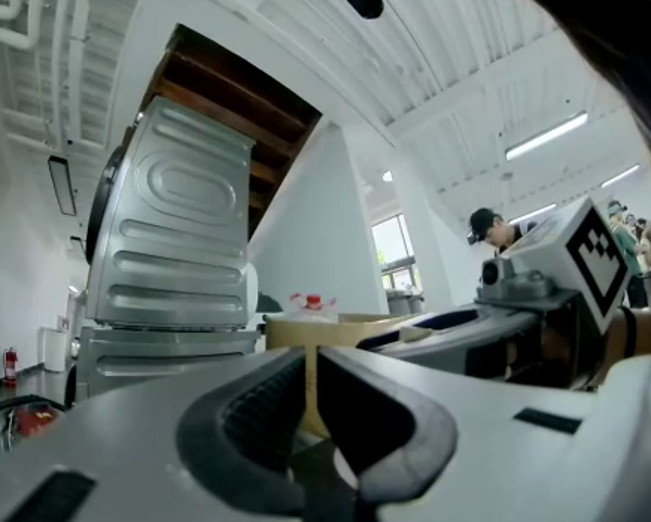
**the depth at the spot at pixel (166, 176)?**
Roughly 0.59 metres

**Which lies at a shorter distance from the camera: the spot at pixel (301, 243) or the spot at pixel (140, 304)?**
The spot at pixel (140, 304)

**Is it the spot at pixel (425, 191) or the spot at pixel (361, 118) that's farther from the camera?**
The spot at pixel (425, 191)

